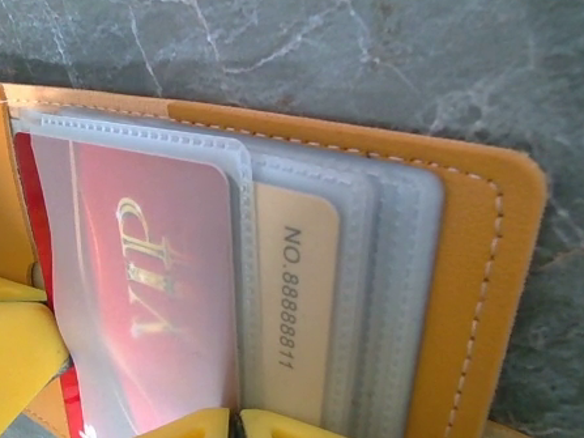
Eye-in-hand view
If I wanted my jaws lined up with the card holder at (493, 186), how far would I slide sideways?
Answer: right: 3.0 centimeters
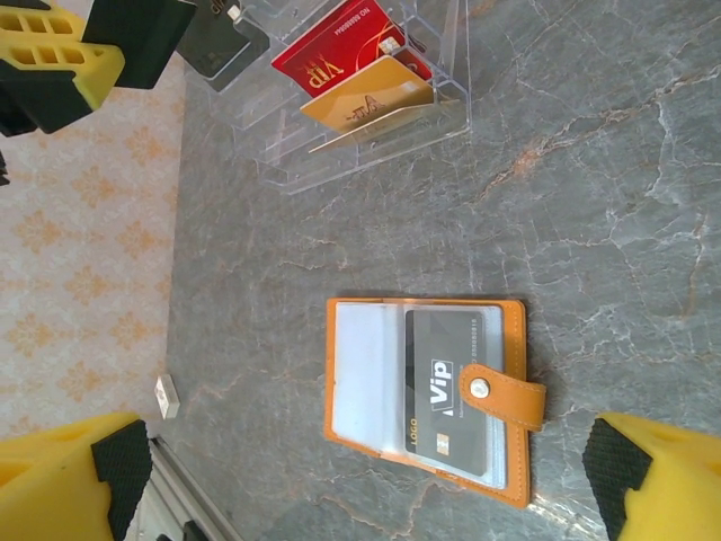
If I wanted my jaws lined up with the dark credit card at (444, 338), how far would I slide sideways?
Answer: right: 4.5 centimeters
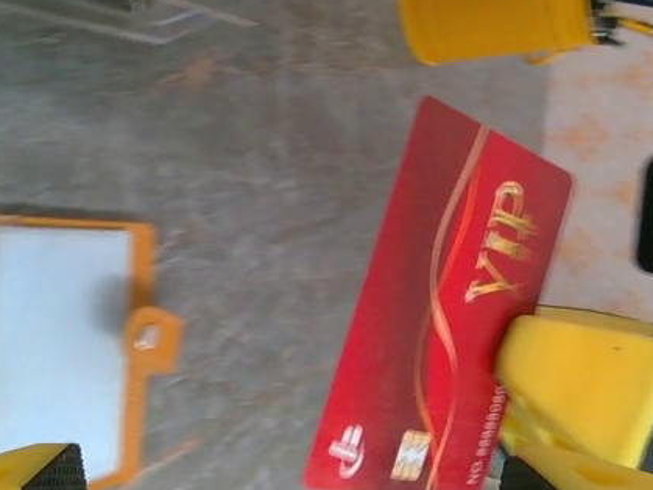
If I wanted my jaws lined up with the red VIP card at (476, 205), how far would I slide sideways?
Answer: right: 4.0 centimeters
